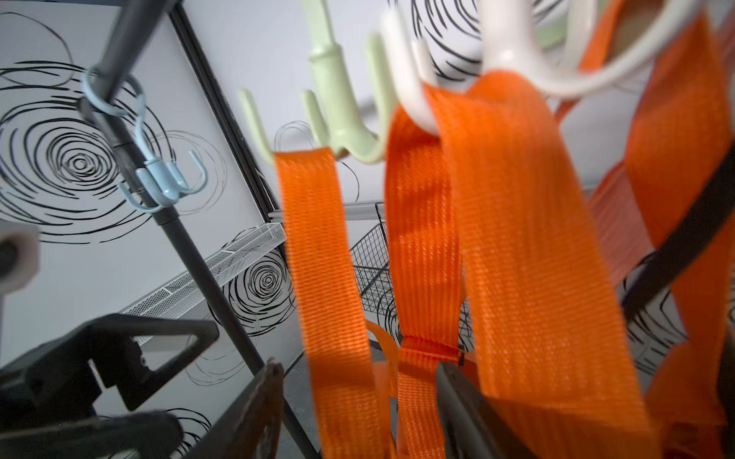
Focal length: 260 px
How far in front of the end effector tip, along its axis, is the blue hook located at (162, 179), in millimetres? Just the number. 196
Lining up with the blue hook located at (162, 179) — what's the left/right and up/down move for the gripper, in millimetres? left by 208, up by 12
